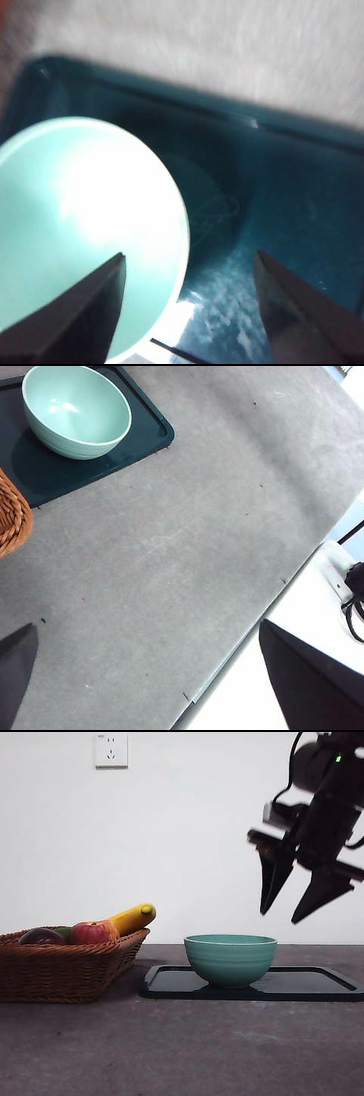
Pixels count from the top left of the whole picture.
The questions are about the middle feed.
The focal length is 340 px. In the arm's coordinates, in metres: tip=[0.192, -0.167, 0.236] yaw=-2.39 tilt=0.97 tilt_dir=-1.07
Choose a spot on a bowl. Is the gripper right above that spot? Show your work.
Bowl: at (77, 410)
Spot straight below the gripper: (63, 710)
Gap right in the picture ~ -0.033 m (as if seen from straight overhead; perspective puts the point's pixel right of the landing spot)
Gap up in the picture ~ 0.343 m
Picture right, in the arm's axes = (cos(yaw), sin(yaw)) = (cos(-2.39), sin(-2.39)) = (-0.731, -0.683)
Picture up, in the arm's axes = (-sin(yaw), cos(yaw)) = (0.683, -0.731)
Move = gap right * picture right + gap up * picture up = -0.033 * (-0.731, -0.683) + 0.343 * (0.683, -0.731) = (0.258, -0.228) m
New position = tip + move = (0.192, -0.167) + (0.258, -0.228) = (0.450, -0.395) m
Length of the move = sqrt(0.258**2 + (-0.228)**2) = 0.344 m
Lined up (within 0.02 m)? 0.344 >= 0.02, so no
